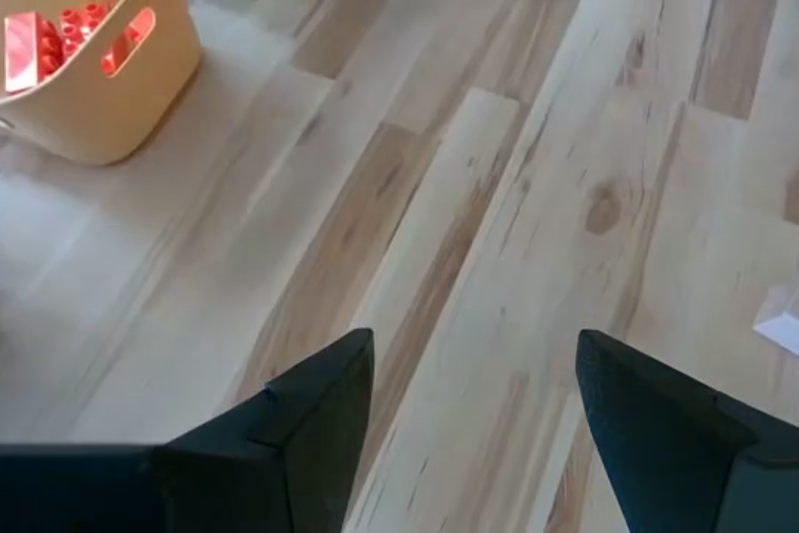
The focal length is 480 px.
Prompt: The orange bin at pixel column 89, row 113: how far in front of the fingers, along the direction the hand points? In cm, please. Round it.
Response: 18

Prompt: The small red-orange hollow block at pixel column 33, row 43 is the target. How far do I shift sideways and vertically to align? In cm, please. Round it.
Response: left 27, then up 9

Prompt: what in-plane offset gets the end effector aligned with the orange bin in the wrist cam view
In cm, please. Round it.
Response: left 20, then up 5

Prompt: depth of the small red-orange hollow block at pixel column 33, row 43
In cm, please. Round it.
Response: 30

